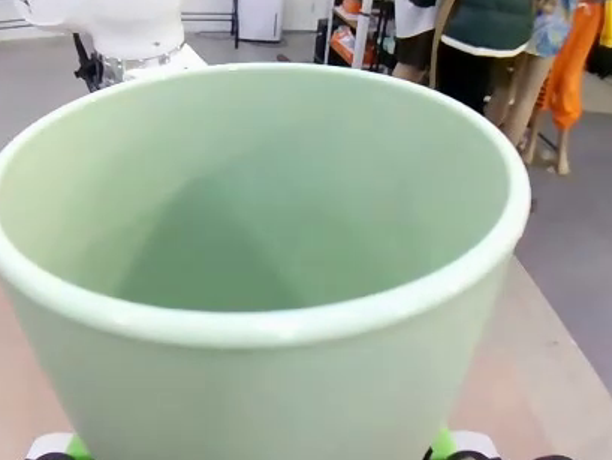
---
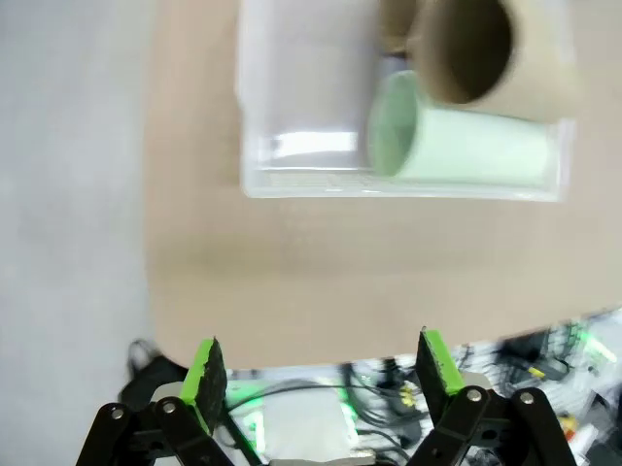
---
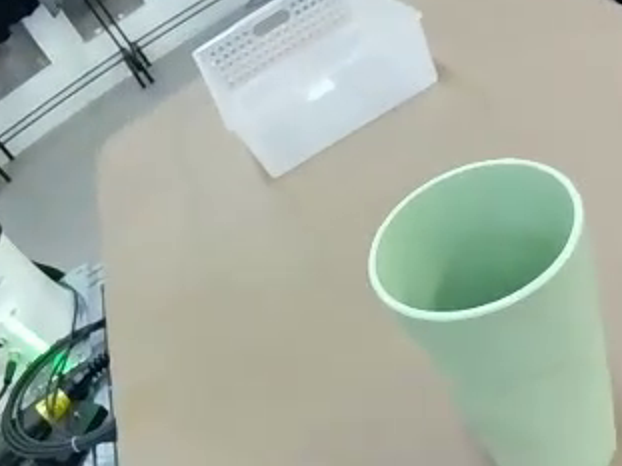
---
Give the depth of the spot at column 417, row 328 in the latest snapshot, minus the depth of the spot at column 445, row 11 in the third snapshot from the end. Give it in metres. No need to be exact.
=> -1.4 m.
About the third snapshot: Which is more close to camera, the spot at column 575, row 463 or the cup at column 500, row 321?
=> The cup at column 500, row 321.
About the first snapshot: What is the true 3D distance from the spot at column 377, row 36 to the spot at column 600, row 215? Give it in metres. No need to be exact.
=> 1.5 m.
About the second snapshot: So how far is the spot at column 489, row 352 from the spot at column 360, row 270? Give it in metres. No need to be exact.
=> 0.4 m.
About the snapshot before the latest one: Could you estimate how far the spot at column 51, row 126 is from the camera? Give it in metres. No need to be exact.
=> 0.8 m.
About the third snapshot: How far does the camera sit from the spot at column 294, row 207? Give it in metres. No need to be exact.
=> 0.7 m.
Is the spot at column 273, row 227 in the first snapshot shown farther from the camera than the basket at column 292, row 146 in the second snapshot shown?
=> No.
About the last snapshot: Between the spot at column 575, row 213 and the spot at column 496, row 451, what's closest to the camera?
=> The spot at column 575, row 213.
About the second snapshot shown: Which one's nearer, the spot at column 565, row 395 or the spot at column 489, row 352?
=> The spot at column 489, row 352.
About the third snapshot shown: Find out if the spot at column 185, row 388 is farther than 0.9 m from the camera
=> No.
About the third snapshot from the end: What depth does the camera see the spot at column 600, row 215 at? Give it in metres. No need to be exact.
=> 2.5 m.
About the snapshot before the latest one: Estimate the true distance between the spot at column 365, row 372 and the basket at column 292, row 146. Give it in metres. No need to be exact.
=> 0.4 m.
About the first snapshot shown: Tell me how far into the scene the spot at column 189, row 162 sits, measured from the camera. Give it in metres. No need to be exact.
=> 0.1 m.
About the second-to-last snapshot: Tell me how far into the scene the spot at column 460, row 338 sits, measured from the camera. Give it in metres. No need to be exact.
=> 0.4 m.
